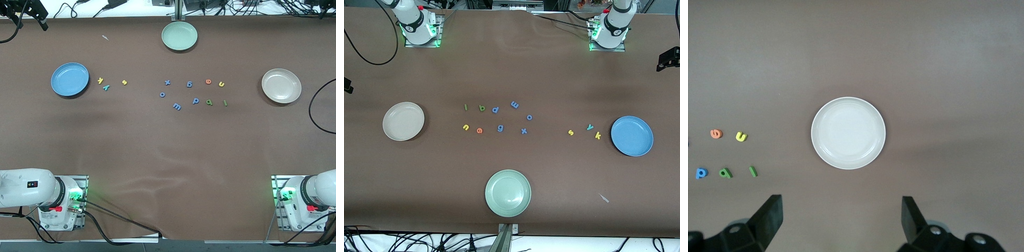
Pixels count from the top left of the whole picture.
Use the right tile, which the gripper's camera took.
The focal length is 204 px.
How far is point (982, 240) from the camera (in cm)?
9.3
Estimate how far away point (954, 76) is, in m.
0.538
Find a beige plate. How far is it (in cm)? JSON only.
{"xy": [848, 133], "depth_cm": 56.2}
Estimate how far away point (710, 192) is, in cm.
59.5
